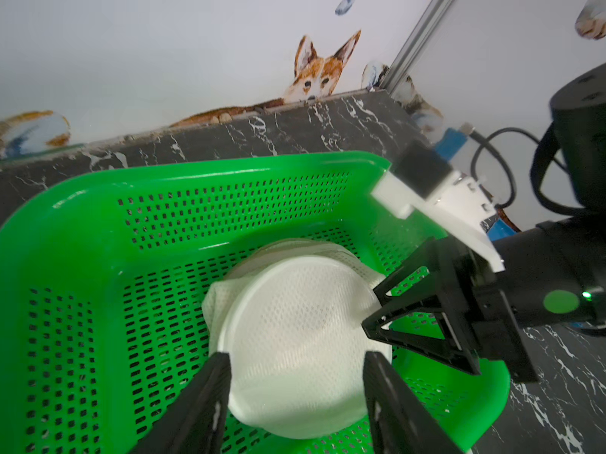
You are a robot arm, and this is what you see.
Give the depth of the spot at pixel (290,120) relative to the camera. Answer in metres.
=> 0.445 metres
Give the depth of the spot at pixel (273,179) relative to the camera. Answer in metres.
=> 0.259 metres
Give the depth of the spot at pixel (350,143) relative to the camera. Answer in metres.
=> 0.479 metres
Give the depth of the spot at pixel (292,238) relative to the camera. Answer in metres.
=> 0.314 metres
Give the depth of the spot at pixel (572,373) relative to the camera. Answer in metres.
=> 0.405 metres
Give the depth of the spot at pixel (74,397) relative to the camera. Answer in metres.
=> 0.169 metres
